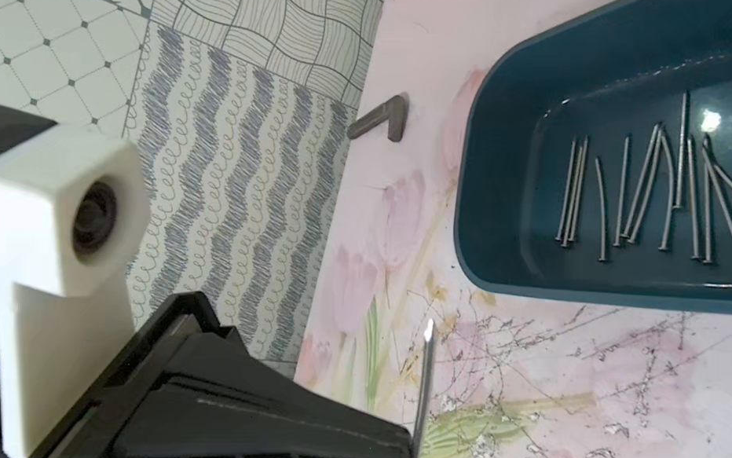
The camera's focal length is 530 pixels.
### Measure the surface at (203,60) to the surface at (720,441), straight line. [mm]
Around 613 mm, point to point.

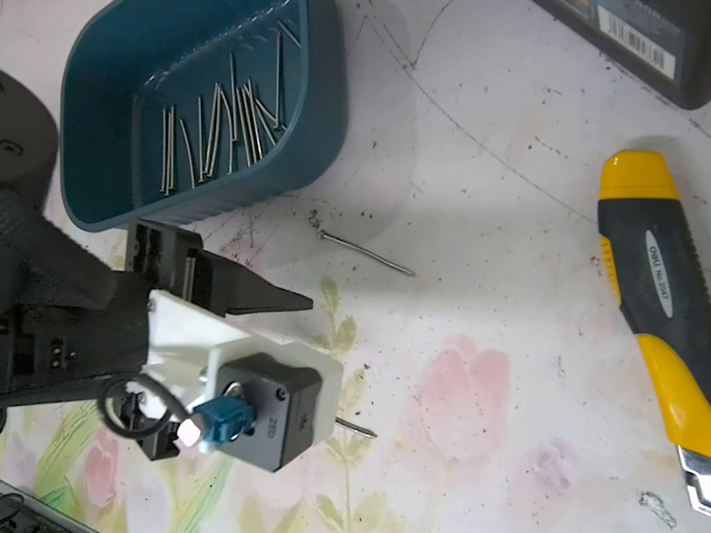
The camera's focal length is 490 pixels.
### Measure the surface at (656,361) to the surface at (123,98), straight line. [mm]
Around 448 mm, point to point.

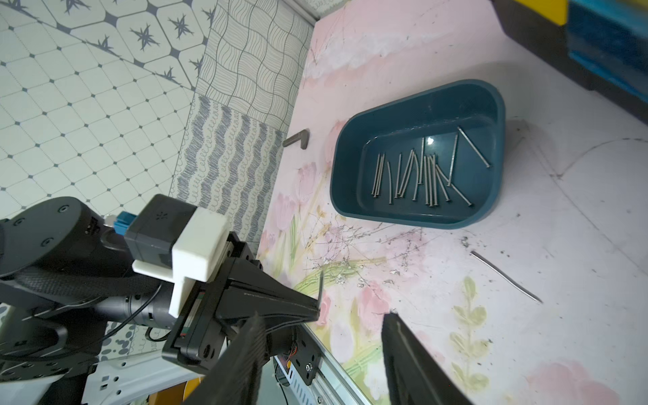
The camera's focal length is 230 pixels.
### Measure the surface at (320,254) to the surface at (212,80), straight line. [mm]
Around 493 mm, point to point.

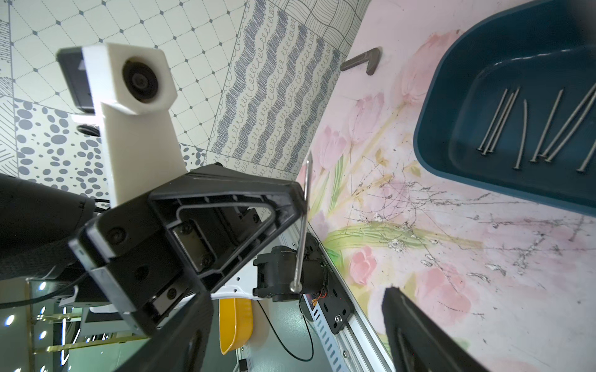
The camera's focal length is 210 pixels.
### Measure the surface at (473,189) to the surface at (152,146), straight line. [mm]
Around 336 mm, point to point.

